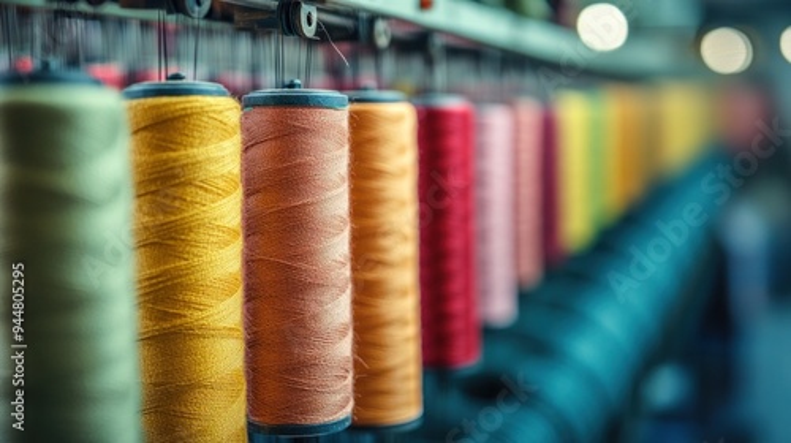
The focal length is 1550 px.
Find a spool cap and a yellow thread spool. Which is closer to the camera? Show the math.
Spool cap: pixel (174, 89), depth ~ 74.4 cm
Yellow thread spool: pixel (575, 171), depth ~ 166.7 cm
Compare the depths: 74.4 < 166.7
Closer to the camera: spool cap
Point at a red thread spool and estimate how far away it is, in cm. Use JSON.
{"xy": [446, 231], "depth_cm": 106.5}
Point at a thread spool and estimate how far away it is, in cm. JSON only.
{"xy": [296, 260], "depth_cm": 80.8}
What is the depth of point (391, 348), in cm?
93.6
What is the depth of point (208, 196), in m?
0.753
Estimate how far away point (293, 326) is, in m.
0.813
